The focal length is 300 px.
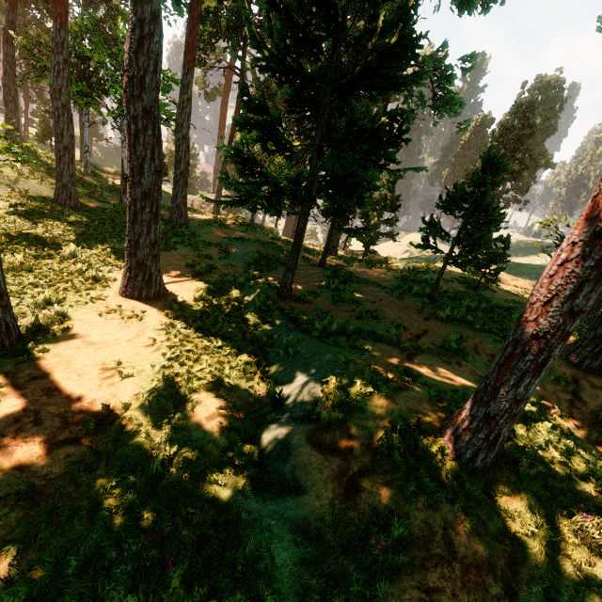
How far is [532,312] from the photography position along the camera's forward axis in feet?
13.6

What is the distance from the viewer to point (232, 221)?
25.2 meters

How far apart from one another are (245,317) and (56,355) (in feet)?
16.4

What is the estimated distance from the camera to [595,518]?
13.7ft

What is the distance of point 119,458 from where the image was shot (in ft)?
15.6

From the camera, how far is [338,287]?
13766 millimetres

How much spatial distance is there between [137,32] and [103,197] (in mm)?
19140

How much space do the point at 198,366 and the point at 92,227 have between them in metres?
13.5

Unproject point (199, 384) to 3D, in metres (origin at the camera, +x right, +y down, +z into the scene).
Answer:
(-2.28, 1.88, 6.78)

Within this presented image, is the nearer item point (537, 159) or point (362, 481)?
point (362, 481)

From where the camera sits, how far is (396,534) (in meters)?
3.82

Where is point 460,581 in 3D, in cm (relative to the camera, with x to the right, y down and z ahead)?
(196, 345, 370)

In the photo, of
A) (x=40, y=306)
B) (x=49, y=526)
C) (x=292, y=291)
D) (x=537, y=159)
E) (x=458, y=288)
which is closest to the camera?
(x=49, y=526)

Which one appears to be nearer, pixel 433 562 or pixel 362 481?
pixel 433 562

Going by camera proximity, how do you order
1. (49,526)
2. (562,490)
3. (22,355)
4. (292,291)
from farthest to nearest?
(292,291), (22,355), (562,490), (49,526)

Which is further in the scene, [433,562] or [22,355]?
[22,355]

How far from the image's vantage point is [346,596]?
11.2 ft

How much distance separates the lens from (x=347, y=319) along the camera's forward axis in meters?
10.3

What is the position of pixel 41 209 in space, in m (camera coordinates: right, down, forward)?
(-14.37, -5.08, 16.69)

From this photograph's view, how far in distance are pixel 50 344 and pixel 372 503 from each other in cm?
775

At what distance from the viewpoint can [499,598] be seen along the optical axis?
3613 mm

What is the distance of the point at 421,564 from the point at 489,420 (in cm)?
218

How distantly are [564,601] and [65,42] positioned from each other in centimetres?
2603
